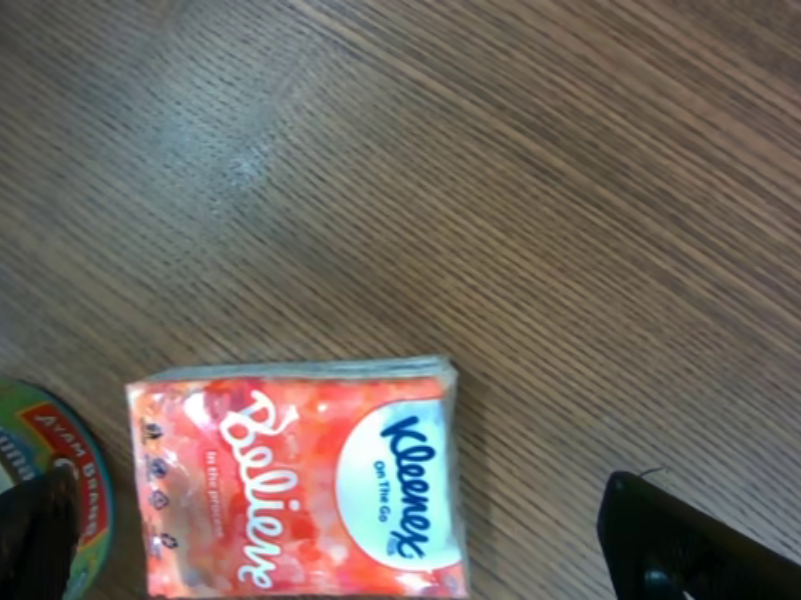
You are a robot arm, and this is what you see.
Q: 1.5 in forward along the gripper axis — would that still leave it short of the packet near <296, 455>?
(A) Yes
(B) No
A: (B)
